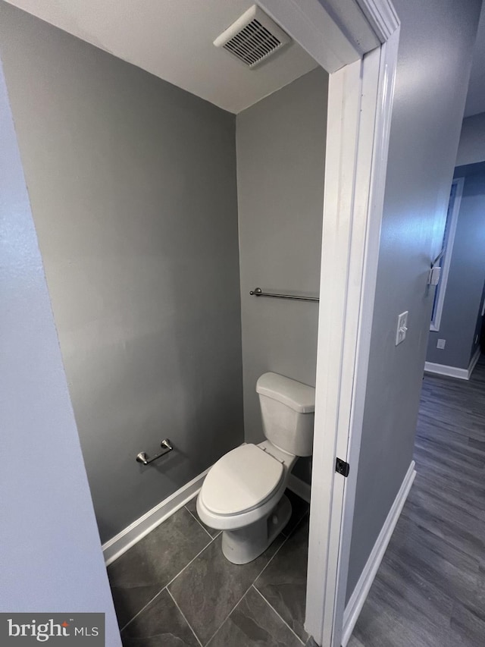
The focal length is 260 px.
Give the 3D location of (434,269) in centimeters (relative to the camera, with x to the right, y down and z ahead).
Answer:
(95, -27, 130)

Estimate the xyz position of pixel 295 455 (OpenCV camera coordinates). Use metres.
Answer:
(0.29, 0.73, 1.46)

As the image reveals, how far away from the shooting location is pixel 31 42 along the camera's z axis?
36.6 inches

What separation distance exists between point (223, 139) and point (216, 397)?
62.6 inches

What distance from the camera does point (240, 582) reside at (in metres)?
1.25

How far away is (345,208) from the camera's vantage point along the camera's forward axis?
0.66 metres

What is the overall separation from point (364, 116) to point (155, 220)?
101 centimetres

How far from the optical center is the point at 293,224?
144 cm

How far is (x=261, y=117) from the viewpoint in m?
1.45

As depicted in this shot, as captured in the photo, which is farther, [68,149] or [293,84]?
[293,84]

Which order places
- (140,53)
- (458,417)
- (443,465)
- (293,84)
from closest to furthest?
(140,53) < (293,84) < (443,465) < (458,417)

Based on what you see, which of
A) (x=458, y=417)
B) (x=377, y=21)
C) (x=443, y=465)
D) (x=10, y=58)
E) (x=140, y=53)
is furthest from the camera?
(x=458, y=417)

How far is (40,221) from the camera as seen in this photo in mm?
1012

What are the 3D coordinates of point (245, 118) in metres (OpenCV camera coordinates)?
(0.02, -1.18, 1.52)

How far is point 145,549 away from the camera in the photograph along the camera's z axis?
1.43 m

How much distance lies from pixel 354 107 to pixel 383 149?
0.11 m

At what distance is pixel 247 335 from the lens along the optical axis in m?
1.83

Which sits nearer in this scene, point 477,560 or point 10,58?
point 10,58

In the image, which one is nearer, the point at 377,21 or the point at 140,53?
the point at 377,21

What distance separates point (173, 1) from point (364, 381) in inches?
55.1

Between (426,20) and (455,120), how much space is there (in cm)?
67

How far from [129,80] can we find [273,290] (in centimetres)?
119

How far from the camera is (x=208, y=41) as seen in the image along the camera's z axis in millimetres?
1056
